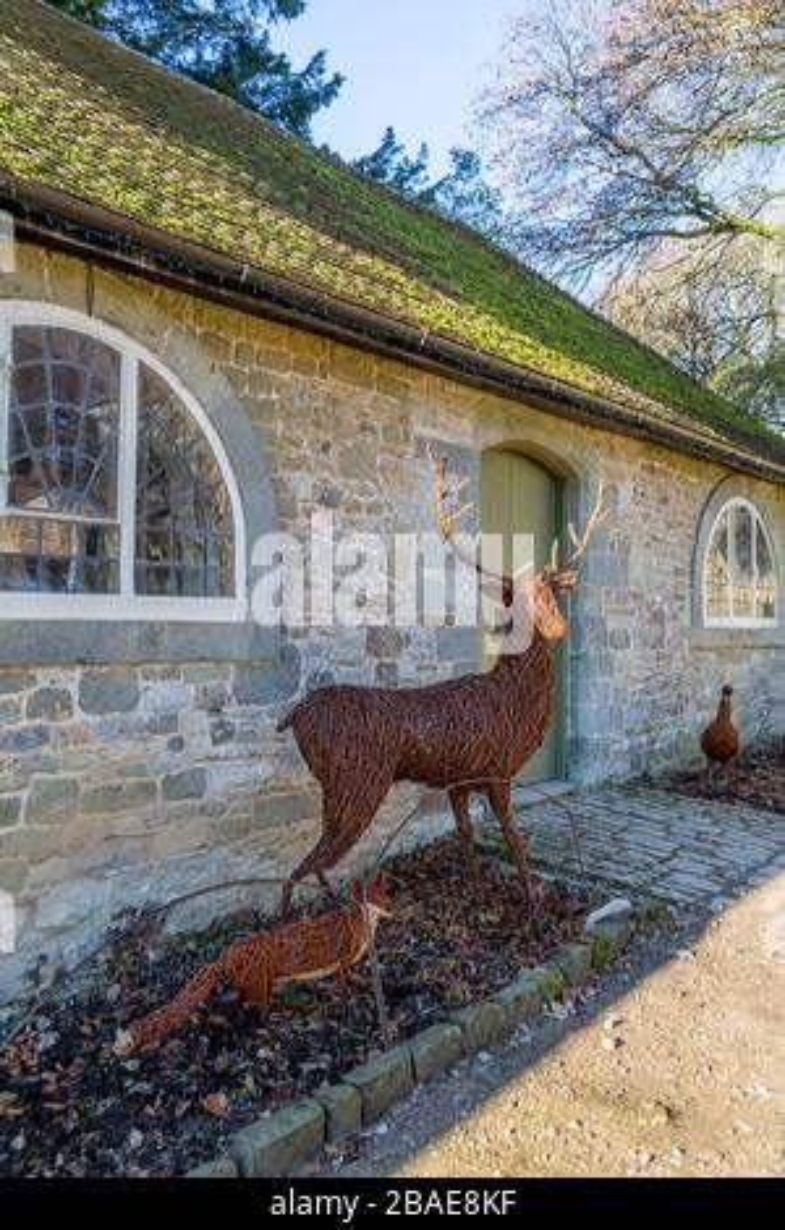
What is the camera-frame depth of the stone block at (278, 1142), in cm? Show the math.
Opposite edges: (233, 1160), (324, 1117)
True size parallel to the image plane ≈ 32.2 cm
Apparent size = √((324 - 233)² + (1160 - 1117)²) = 101 px
Focal length ≈ 800 px
Distance = focal length × true size / apparent size = 800 × 32.2 / 101 = 255.0 cm
